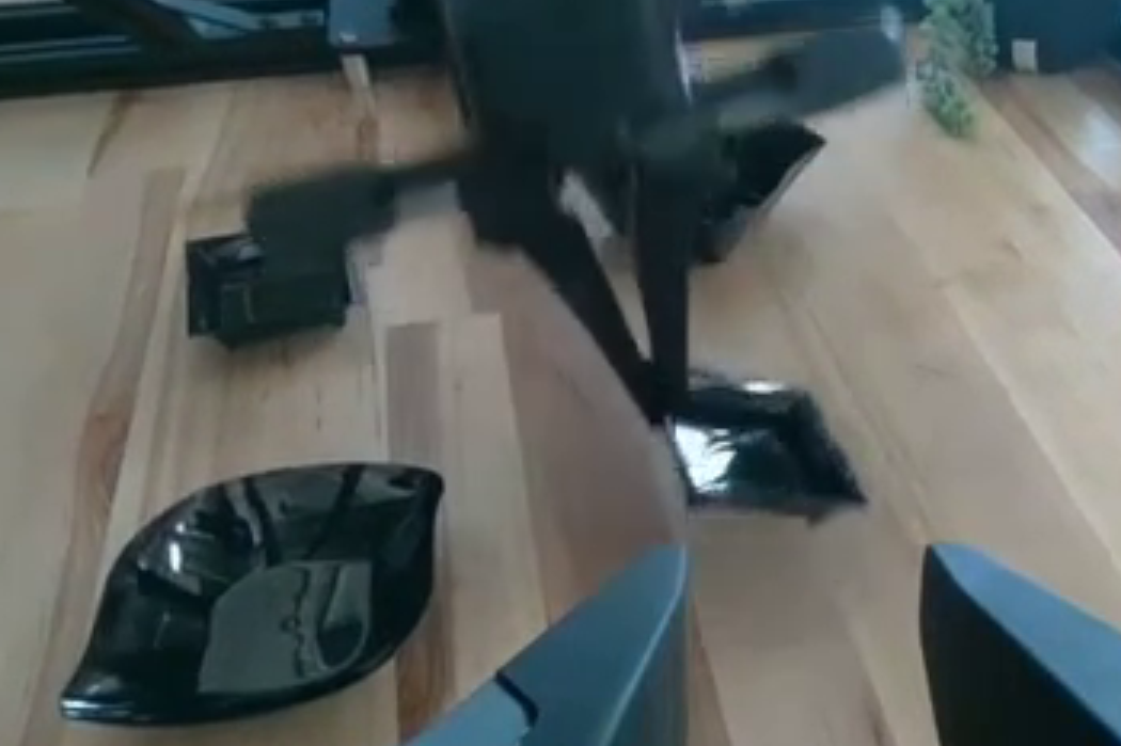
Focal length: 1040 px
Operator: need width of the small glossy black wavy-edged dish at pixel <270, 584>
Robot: 9.4cm
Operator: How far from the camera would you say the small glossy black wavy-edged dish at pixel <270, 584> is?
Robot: 30.4cm
